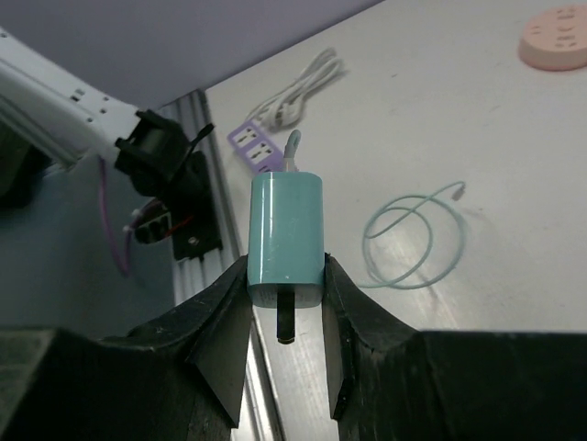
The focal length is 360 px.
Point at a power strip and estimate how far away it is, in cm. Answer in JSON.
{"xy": [249, 141], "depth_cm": 54.8}
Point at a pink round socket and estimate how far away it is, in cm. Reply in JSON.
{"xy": [553, 43], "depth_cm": 46.3}
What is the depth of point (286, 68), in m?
0.678
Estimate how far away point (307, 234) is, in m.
0.123
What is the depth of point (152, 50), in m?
0.654
